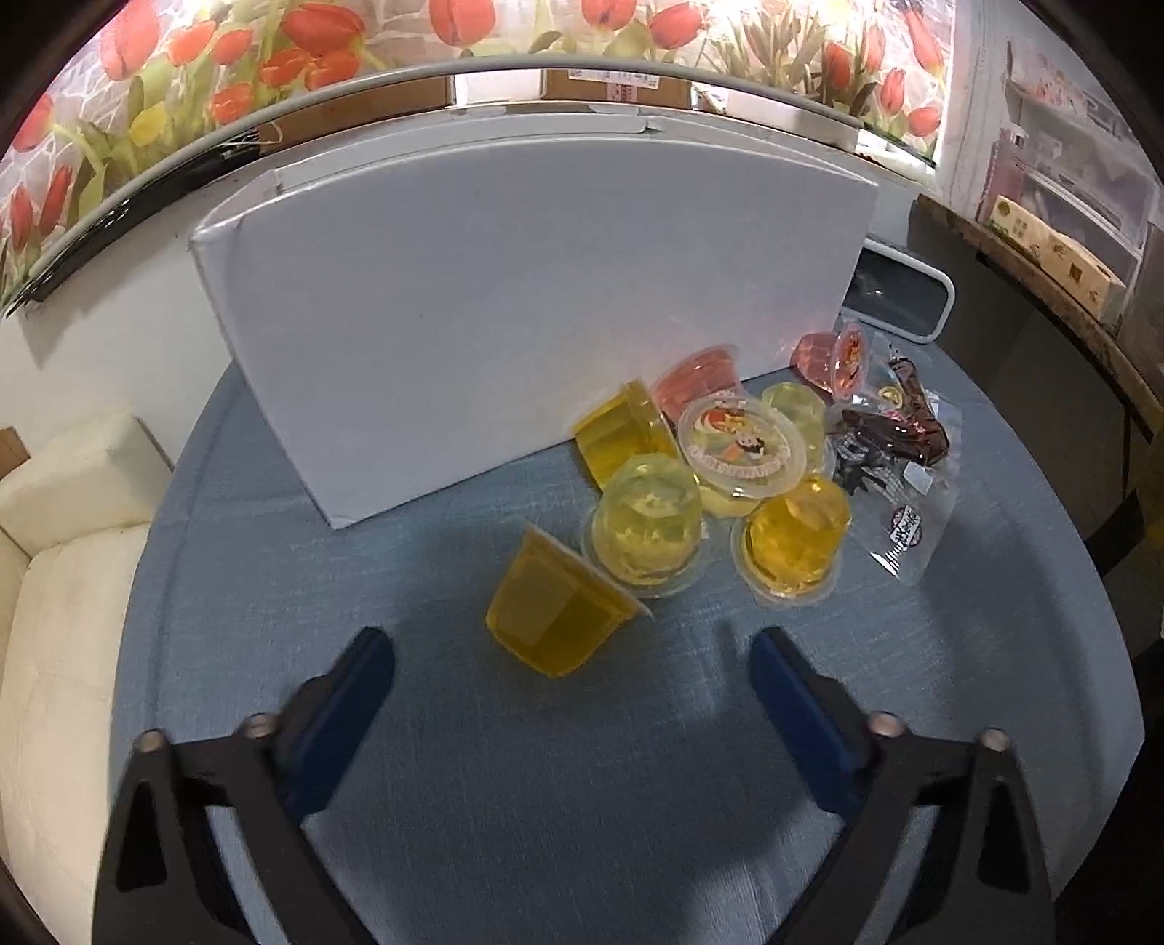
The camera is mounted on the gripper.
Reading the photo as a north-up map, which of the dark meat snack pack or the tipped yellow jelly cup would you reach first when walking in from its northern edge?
the dark meat snack pack
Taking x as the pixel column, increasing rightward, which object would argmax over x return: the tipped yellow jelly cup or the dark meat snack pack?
the dark meat snack pack
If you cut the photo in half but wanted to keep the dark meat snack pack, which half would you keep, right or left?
right
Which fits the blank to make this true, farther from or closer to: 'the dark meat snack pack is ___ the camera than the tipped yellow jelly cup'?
farther from
